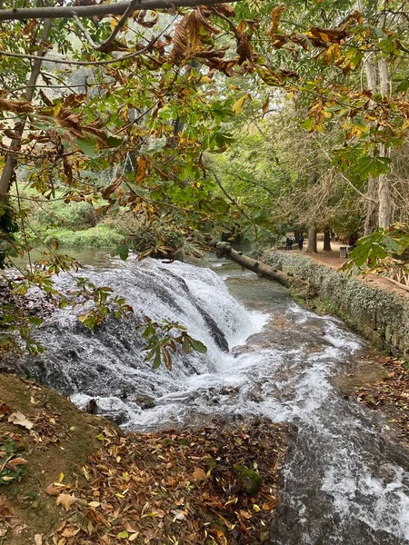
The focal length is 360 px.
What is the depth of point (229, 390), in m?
6.520
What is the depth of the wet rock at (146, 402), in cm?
568.0
